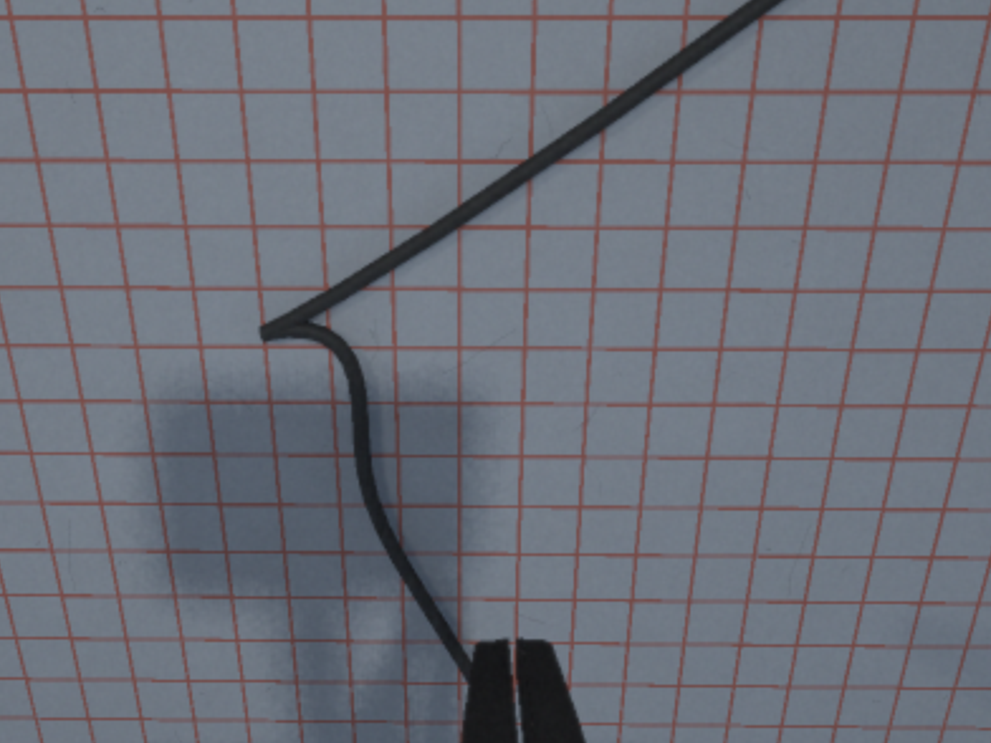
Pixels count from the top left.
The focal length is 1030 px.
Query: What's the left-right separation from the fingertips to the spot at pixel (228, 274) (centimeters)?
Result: Left by 4.7 cm
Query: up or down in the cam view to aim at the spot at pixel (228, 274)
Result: Up
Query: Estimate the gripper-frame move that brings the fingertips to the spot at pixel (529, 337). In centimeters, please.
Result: Right by 0.8 cm / up by 0.7 cm / forward by 7.3 cm
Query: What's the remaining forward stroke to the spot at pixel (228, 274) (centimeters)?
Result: 7.4 cm
